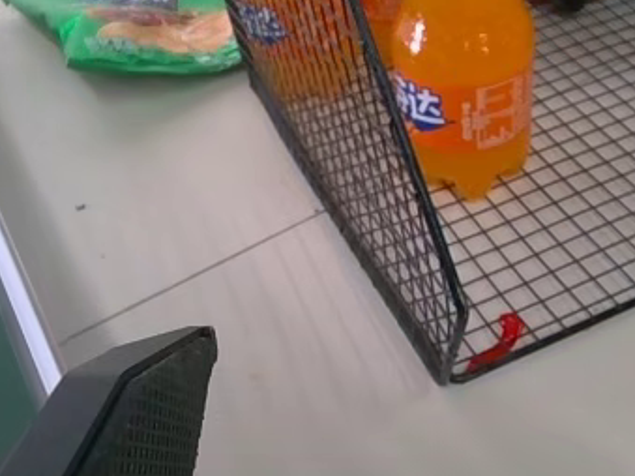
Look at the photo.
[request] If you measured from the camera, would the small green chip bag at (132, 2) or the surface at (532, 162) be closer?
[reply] surface at (532, 162)
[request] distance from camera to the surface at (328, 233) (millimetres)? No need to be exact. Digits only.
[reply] 357
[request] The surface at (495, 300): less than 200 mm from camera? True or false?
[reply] False.
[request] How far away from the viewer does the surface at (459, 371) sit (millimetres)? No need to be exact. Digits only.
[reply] 284
